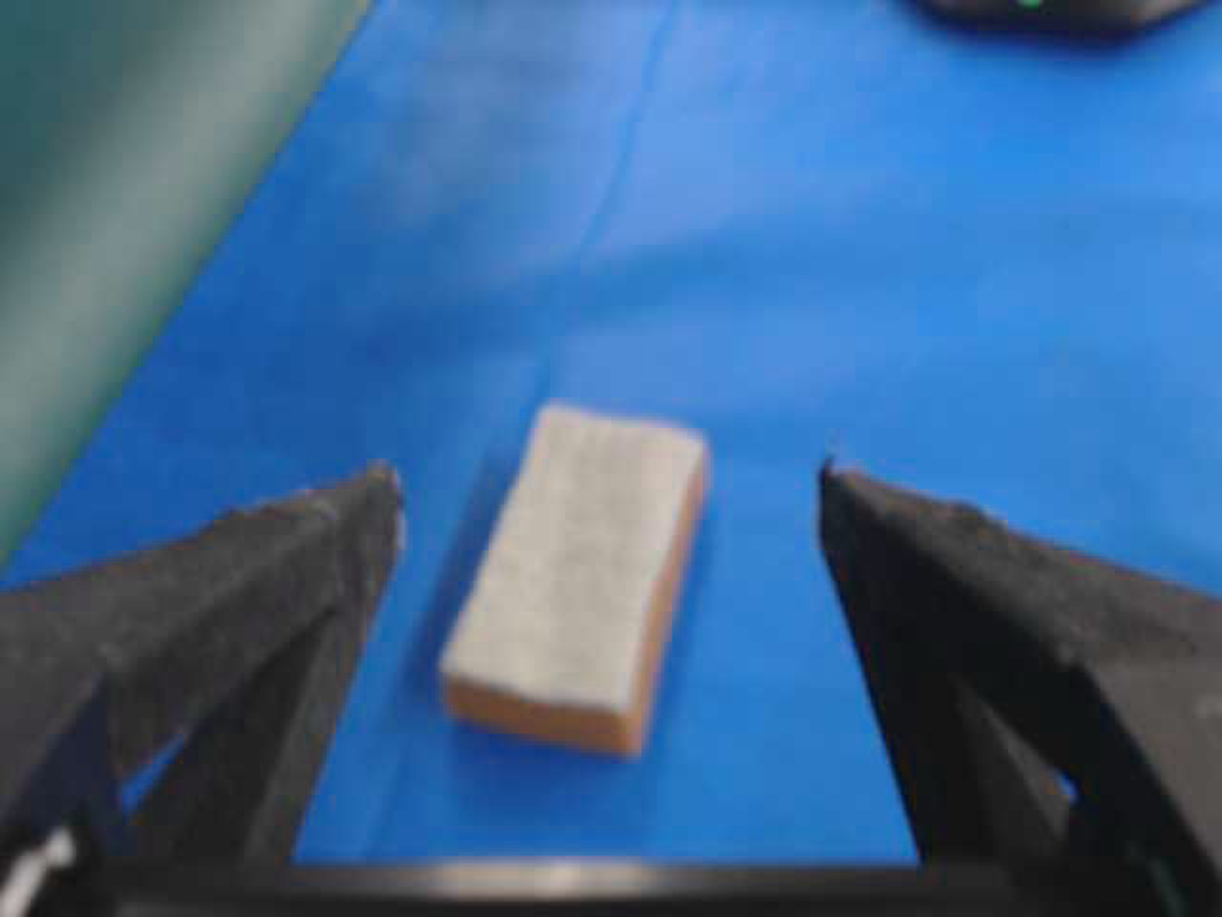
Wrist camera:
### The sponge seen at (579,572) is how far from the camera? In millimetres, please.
Estimated at 339 mm.

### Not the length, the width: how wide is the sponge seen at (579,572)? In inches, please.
Probably around 2.3 in.

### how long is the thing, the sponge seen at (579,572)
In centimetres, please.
10.0 cm.

